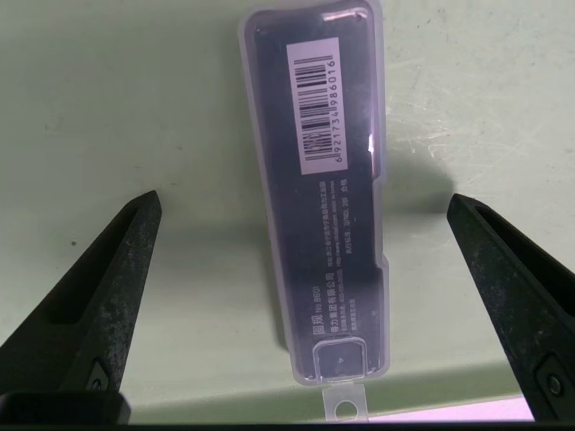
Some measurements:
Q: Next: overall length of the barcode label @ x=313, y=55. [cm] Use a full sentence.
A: The span of the barcode label @ x=313, y=55 along its longest direction is 3.3 centimeters.
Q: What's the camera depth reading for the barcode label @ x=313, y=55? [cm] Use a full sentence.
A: The photo places the barcode label @ x=313, y=55 at a depth of 9.6 centimeters.
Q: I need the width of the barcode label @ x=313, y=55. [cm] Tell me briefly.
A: The true width of the barcode label @ x=313, y=55 is 1.3 centimeters.
